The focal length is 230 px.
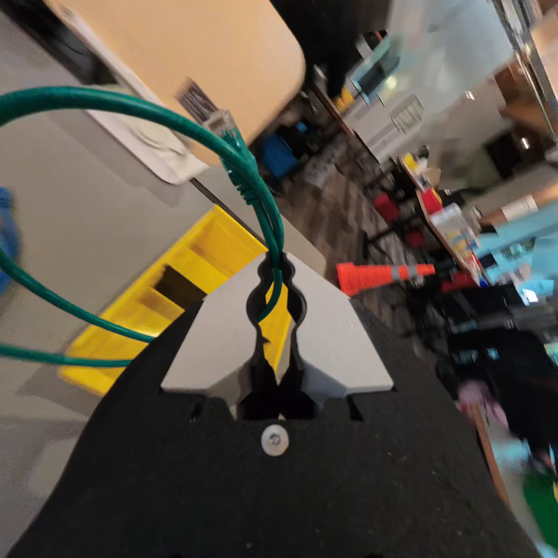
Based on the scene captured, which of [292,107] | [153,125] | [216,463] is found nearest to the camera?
[216,463]

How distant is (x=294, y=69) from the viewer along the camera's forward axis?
0.373m

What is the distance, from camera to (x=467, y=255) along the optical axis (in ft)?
8.318

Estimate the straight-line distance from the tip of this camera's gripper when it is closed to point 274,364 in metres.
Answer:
0.233

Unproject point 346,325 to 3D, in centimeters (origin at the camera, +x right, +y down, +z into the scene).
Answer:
(2.4, 1.7, 8.3)

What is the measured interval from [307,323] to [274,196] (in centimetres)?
210.8

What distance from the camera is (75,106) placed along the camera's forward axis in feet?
0.262

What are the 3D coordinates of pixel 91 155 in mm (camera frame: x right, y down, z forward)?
(-318, -211, 398)

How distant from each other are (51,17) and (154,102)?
1.071 ft

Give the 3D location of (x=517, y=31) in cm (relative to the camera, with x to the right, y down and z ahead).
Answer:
(367.7, -381.6, 360.6)

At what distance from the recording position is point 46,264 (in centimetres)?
29.6

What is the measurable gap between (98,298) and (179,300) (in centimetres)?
10.2

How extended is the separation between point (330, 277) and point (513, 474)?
1501 millimetres

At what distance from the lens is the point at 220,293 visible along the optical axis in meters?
0.099

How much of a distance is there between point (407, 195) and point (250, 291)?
4.936 meters

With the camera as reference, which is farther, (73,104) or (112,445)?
(73,104)

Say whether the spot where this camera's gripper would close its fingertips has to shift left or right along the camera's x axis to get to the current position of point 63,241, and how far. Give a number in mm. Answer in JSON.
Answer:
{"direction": "left", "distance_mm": 292}

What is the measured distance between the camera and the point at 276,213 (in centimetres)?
12.1

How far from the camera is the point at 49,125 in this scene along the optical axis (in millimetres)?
373

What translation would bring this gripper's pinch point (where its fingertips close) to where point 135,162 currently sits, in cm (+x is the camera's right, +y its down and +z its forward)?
(-27.6, -21.0, 29.9)

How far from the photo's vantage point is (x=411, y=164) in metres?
3.796

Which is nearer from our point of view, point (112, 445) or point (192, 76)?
point (112, 445)

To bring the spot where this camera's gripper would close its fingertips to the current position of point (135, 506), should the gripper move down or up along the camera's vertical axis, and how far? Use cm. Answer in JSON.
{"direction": "down", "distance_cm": 5.5}

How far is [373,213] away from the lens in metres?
4.000

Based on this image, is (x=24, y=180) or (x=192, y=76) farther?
(x=192, y=76)

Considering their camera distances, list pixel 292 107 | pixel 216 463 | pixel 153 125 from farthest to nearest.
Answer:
pixel 292 107, pixel 153 125, pixel 216 463

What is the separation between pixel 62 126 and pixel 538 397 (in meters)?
2.339
